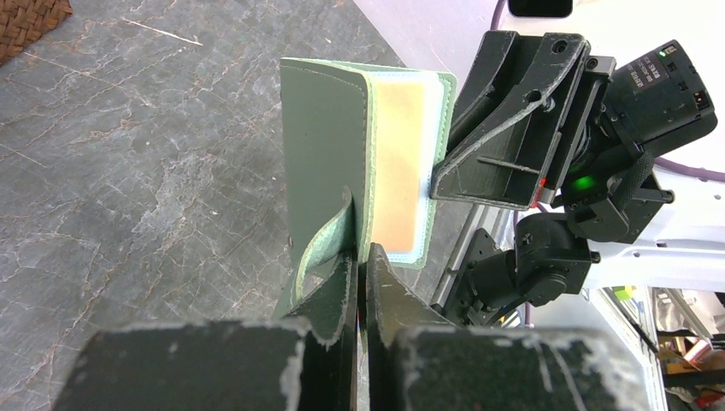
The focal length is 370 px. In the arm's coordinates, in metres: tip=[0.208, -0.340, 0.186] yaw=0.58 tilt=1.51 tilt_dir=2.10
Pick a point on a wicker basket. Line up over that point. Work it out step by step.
Wicker basket: pixel (21, 33)
Spot straight below the gripper: (218, 345)
Offset right in the picture ≈ -0.182 m
Offset up in the picture ≈ 0.173 m
Picture right, in the arm's axes = (cos(yaw), sin(yaw)) = (cos(0.58), sin(0.58)) = (0.836, 0.548)
Picture up, in the arm's axes = (-sin(yaw), cos(yaw)) = (-0.548, 0.836)
Move = offset right × picture right + offset up × picture up = -0.182 × (0.836, 0.548) + 0.173 × (-0.548, 0.836) = (-0.247, 0.045) m
Target = tip + move = (0.208, -0.340) + (-0.247, 0.045) = (-0.039, -0.295) m
Length of the move = √((-0.247)² + 0.045²) = 0.251 m
Lined up before moving (within 0.02 m)? 0.251 ≥ 0.02, so no
